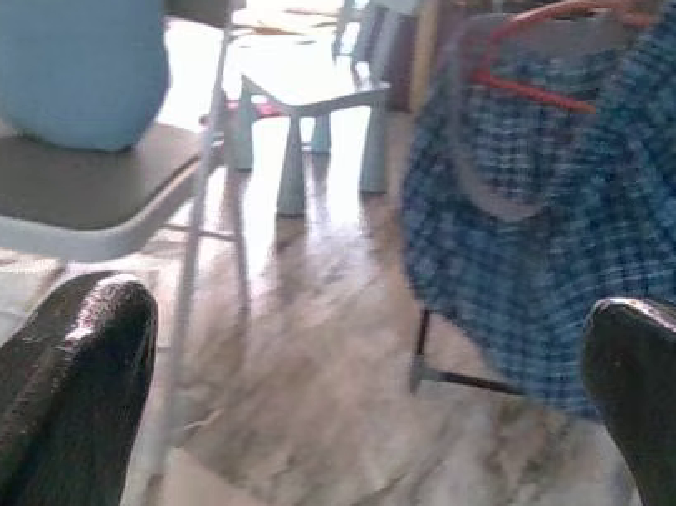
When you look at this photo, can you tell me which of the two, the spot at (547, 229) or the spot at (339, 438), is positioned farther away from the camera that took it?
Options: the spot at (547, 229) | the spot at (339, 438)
the spot at (339, 438)

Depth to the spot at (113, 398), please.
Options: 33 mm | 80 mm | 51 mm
80 mm

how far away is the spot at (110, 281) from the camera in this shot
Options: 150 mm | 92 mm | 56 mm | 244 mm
92 mm

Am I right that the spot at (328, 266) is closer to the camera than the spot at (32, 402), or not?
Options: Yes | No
No

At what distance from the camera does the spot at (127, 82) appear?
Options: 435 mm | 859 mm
859 mm

